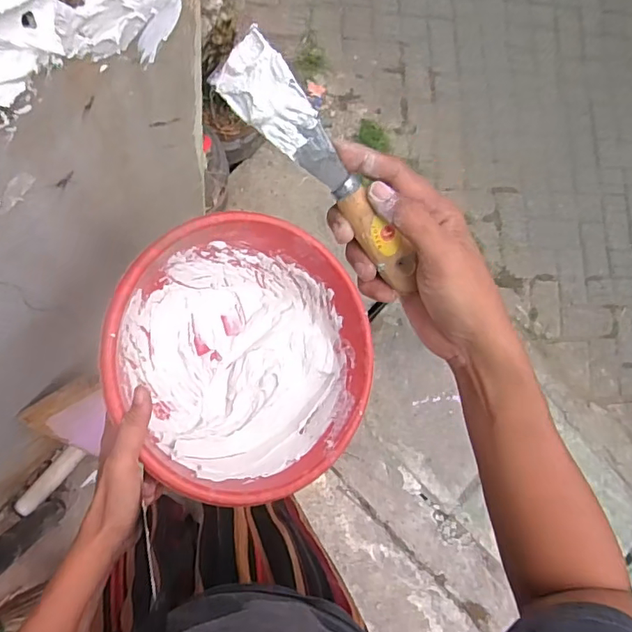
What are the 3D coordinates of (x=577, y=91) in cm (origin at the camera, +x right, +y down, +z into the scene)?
(86.8, -74.5, 170.0)

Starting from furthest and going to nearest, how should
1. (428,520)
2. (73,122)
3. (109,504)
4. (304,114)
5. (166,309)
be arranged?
(428,520) → (166,309) → (109,504) → (73,122) → (304,114)

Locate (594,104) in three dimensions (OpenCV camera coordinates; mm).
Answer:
(917, -696, 1689)

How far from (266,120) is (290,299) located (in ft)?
0.947

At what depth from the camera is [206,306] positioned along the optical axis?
519 millimetres

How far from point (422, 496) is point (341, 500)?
0.923 feet

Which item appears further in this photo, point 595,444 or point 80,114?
point 595,444

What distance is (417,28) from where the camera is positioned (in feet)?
5.315

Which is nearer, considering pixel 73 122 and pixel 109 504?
pixel 73 122

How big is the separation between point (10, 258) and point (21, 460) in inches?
30.52

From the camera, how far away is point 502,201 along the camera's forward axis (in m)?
1.621

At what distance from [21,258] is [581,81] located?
6.148 ft

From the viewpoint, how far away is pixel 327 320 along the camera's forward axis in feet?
1.771

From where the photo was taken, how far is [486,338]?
0.286 m

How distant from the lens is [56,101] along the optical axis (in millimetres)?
291

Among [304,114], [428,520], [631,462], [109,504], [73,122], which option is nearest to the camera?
[304,114]

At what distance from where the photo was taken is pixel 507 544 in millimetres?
359

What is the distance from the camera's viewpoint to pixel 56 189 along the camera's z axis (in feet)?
1.174

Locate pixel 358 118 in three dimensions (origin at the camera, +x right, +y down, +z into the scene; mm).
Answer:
(131, -614, 1574)

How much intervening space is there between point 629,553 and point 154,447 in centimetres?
168.5

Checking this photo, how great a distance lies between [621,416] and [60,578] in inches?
67.90

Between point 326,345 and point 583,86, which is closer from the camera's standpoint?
point 326,345
